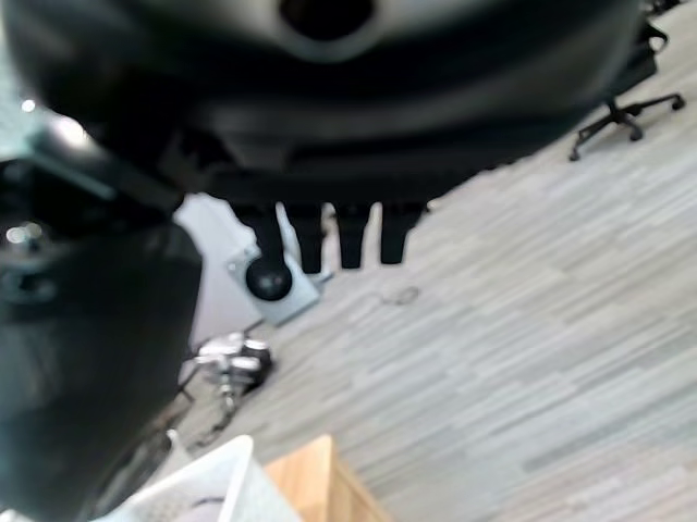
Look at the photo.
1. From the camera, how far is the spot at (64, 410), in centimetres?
6.0 centimetres, roughly.
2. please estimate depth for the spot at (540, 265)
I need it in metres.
I'd say 1.280 metres.
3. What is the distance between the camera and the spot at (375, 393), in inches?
Close to 51.2 inches.
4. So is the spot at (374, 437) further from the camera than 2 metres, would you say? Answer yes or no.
No.
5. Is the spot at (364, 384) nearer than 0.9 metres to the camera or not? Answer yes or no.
No.
